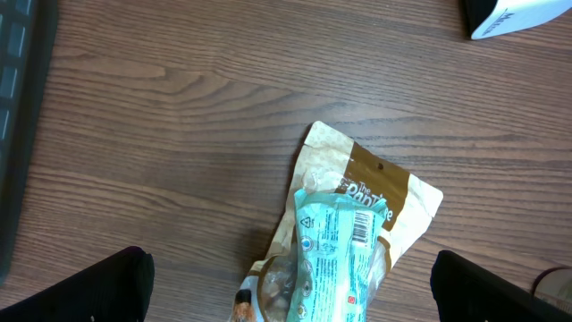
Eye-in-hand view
1. Left or right of the claw is the teal packet @ [338, 224]?
right
2. would 0.3 meters of forward travel leave the gripper short of the teal packet @ [338, 224]
no
3. In order to align with the little barcode, should the arm translate left or right?
right
4. Estimate the camera's range to the brown snack bag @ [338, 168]. I need it in meters. Roughly is fine.
0.26
5. Checking alignment with the brown snack bag: does the arm go left or right?
right
6. After a 0.2 meters push forward along its pointing axis, is the end effector still shy of the little barcode?
no
